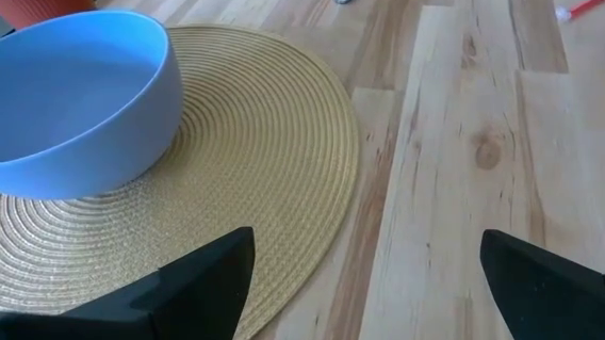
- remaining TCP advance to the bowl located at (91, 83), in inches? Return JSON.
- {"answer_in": 7.3}
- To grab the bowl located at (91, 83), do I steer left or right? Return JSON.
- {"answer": "left"}
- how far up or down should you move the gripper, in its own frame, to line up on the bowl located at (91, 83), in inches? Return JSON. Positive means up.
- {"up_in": 1.6}
